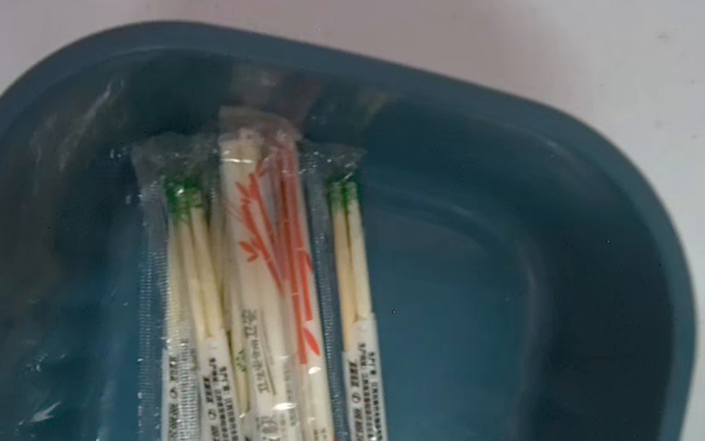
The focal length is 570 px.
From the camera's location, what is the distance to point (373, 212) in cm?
18.4

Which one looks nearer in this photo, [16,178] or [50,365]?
[16,178]

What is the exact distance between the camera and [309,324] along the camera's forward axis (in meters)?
0.174

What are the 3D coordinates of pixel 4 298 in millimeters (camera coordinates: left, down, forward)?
(85, 19, 141)

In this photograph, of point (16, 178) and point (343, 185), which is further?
point (343, 185)

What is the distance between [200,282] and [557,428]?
0.117m

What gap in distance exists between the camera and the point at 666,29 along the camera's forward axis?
187 mm

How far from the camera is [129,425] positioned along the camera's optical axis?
0.182 metres

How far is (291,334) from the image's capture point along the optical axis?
0.562 feet

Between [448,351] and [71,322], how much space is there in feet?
0.384

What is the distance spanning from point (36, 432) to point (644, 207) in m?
0.172

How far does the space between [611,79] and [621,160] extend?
73mm

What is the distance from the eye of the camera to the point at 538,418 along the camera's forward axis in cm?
17.6

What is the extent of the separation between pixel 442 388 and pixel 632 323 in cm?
6.5

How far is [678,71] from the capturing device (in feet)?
0.610

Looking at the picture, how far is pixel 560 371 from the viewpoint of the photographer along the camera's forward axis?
0.171 m

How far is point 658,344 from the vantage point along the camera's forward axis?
12.8cm

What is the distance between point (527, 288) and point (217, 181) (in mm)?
102

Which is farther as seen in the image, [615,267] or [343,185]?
[343,185]

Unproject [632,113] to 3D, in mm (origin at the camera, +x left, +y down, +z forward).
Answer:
(-90, -31, 185)

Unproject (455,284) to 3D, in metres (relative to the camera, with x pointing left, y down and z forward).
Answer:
(-0.034, 0.020, 0.183)
